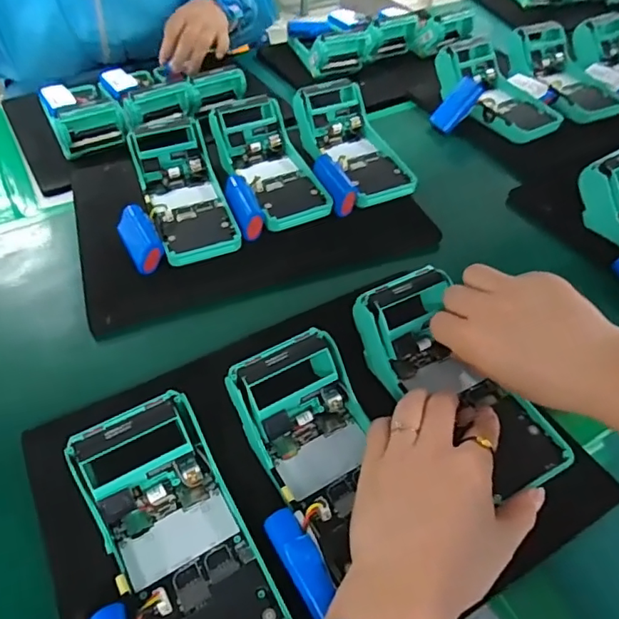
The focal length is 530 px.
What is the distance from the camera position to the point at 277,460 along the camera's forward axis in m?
0.355

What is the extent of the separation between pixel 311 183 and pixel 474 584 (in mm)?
407

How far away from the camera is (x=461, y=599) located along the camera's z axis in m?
0.262

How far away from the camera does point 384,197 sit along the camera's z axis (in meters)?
0.554

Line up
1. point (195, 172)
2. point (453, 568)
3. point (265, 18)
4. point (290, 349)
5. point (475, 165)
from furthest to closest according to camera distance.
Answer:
point (265, 18)
point (475, 165)
point (195, 172)
point (290, 349)
point (453, 568)

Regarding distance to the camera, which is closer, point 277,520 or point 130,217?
point 277,520

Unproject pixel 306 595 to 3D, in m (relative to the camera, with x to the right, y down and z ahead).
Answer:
(-0.002, 0.153, 0.282)

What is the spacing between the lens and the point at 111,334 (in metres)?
0.465

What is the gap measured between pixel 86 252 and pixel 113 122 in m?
0.208

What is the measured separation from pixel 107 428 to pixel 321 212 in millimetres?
314

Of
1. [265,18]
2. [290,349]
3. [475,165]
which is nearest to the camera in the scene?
[290,349]

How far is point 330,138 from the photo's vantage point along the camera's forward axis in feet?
2.030

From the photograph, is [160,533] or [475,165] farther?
[475,165]

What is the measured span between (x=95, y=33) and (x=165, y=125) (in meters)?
0.330

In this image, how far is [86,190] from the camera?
57.0cm

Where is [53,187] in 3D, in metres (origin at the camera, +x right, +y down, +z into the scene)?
(-0.298, -0.142, 0.613)

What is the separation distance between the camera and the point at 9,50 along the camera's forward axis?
742mm

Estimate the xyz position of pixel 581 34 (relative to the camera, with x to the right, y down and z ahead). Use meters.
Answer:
(0.379, -0.383, 0.733)

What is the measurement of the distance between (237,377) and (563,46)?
0.686 m

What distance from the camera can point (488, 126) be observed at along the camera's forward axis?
654 mm

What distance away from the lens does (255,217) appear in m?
0.503

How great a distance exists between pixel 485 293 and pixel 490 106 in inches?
15.86

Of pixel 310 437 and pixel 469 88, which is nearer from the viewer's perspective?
pixel 310 437
